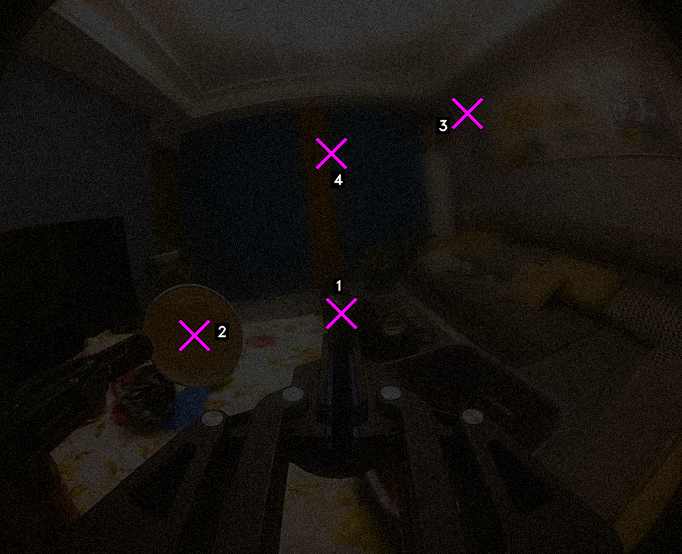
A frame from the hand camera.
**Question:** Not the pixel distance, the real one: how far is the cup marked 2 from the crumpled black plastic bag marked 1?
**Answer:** 0.11 m.

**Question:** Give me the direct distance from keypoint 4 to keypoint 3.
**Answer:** 1.83 m.

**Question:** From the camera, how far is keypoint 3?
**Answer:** 2.49 m.

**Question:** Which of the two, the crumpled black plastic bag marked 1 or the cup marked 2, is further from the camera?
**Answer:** The cup.

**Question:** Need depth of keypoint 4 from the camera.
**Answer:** 3.10 m.

